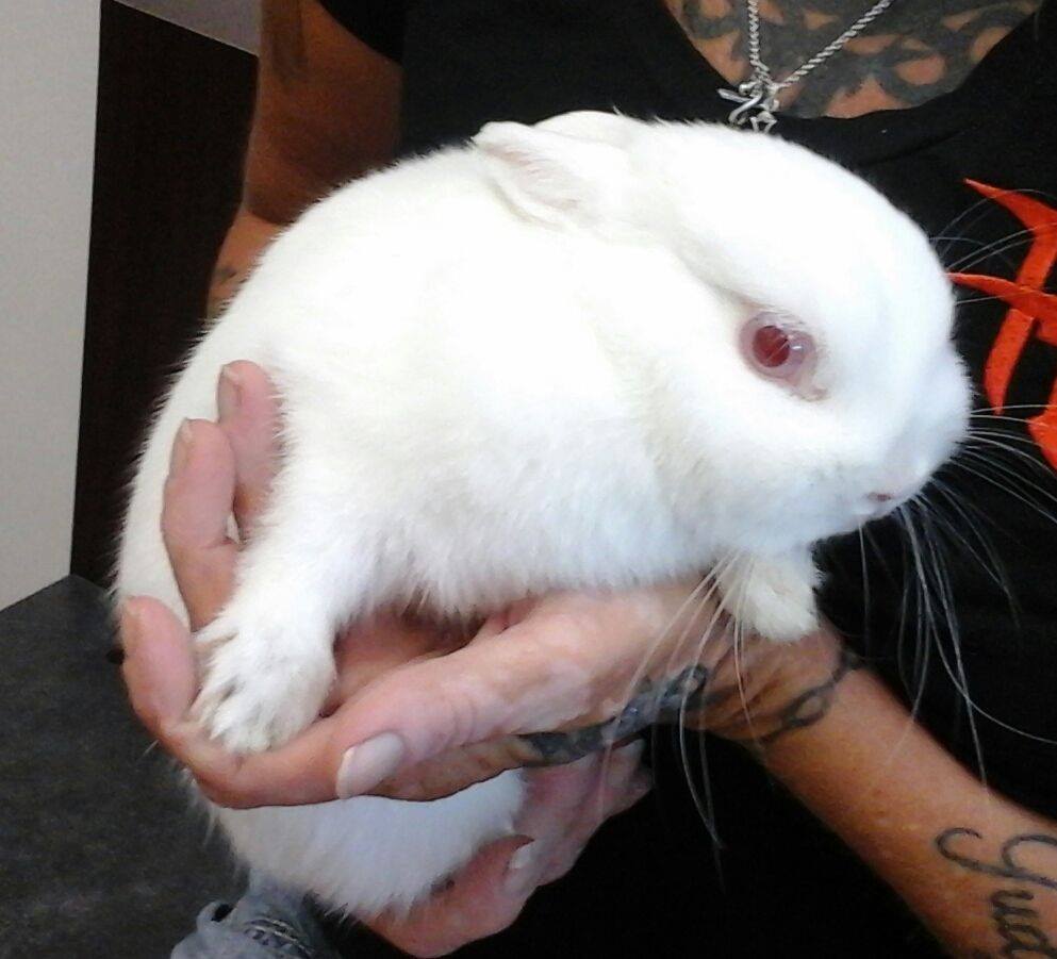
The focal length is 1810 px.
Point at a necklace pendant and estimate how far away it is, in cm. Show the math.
Location: (753, 104)
Edge pixels: (721, 89), (774, 123)
Span in the image = sqrt((774 - 721)^2 + (123 - 89)^2) = 63 px
Physical span ≈ 1.9 cm
Depth = focal length * physical span / span in the image = 1810 * 1.9 / 63 = 54.6 cm
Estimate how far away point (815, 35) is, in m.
0.571
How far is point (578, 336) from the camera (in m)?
0.472
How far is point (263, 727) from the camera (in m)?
0.478
